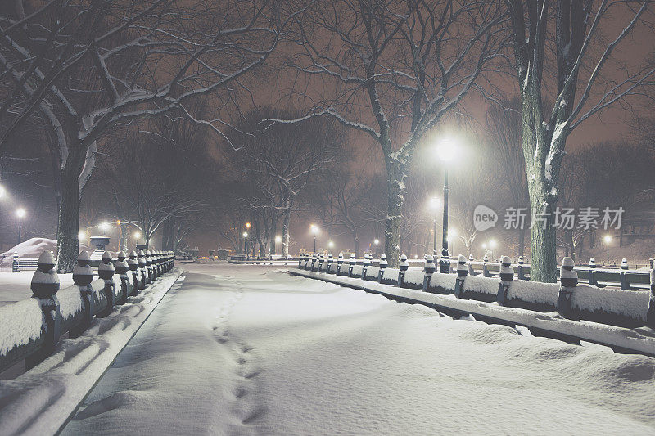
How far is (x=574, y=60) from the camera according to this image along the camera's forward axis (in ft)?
38.0

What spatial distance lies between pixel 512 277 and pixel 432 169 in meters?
50.0

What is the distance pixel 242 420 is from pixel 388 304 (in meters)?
7.13

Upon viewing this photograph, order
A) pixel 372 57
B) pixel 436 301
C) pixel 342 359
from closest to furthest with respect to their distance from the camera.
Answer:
pixel 342 359 < pixel 436 301 < pixel 372 57

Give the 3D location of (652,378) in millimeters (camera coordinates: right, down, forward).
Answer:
(2530, 1247, 3676)

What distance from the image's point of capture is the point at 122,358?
196 inches

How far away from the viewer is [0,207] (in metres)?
50.0

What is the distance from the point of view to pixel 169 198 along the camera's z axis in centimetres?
4188

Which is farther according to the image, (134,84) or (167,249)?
(167,249)

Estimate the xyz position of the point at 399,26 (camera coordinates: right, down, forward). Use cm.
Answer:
(280, -750, 1850)

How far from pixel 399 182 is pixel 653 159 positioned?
4423cm

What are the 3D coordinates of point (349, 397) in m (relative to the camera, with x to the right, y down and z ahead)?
(0.17, 1.37, 3.60)

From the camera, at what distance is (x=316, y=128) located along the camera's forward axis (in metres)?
44.0

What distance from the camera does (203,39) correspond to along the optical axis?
15766 mm

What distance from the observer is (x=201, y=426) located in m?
2.84

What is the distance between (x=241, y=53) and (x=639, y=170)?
5184cm

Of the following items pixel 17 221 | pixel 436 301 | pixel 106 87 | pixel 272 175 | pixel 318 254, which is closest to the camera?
pixel 436 301

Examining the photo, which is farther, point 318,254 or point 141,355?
point 318,254

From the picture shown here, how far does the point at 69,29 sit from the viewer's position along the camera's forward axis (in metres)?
16.4

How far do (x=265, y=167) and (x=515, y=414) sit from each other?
4180 centimetres

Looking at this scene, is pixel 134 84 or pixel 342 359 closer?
pixel 342 359

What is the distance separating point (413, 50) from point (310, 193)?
40.3 meters

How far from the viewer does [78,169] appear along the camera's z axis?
16.2 metres
